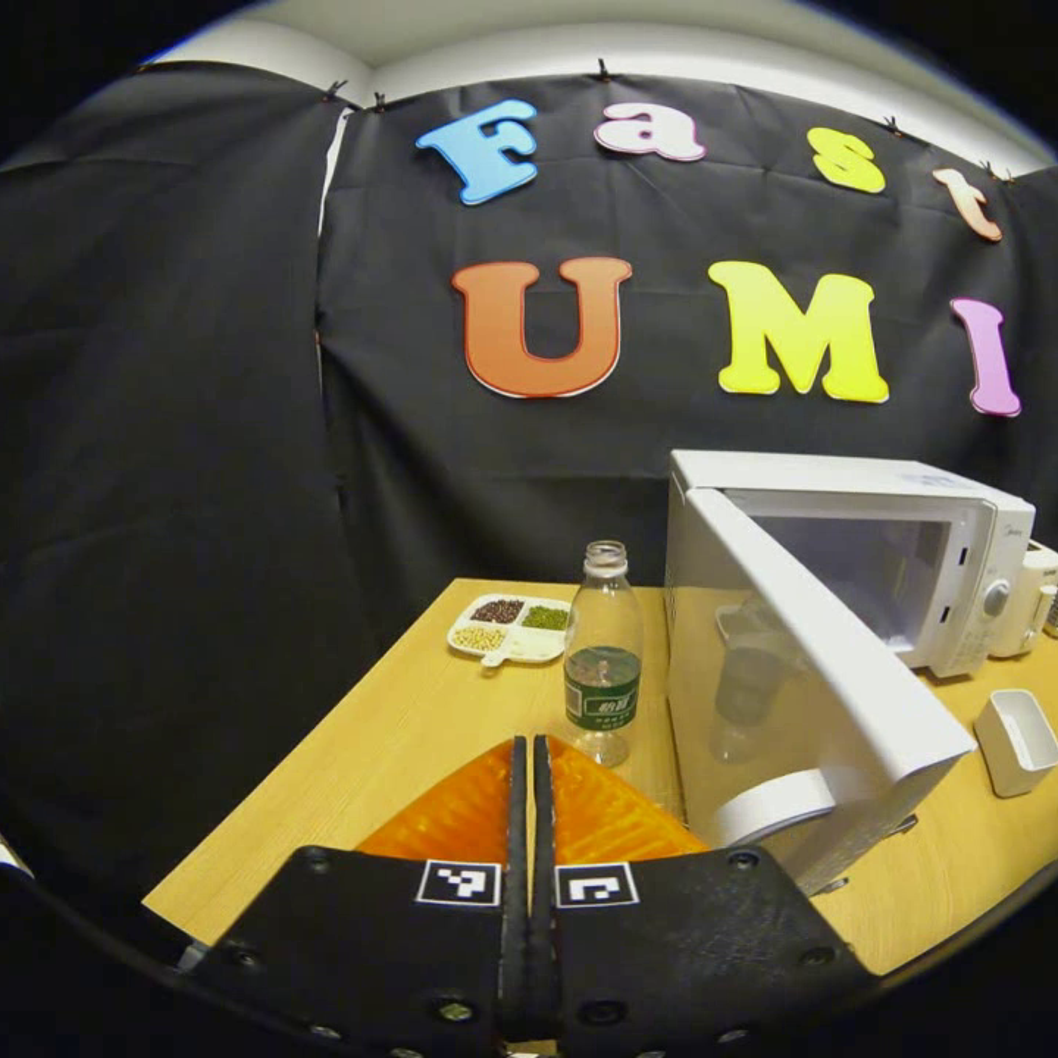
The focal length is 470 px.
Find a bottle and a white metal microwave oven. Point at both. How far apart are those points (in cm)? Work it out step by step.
Bottle: at (604, 612), depth ≈ 30.4 cm
White metal microwave oven: at (847, 560), depth ≈ 51.9 cm
Offset in the image plane ≈ 35.1 cm
Depth offset = 51.9 - 30.4 = 21.5 cm
Straight-line distance = sqrt(offset in the image plane^2 + depth offset^2) = sqrt(35.1^2 + 21.5^2) = 41.2 cm
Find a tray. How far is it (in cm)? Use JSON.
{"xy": [520, 644], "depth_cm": 52.6}
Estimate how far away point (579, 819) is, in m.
0.089
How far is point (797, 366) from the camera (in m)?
0.673
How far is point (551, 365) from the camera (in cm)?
71.4
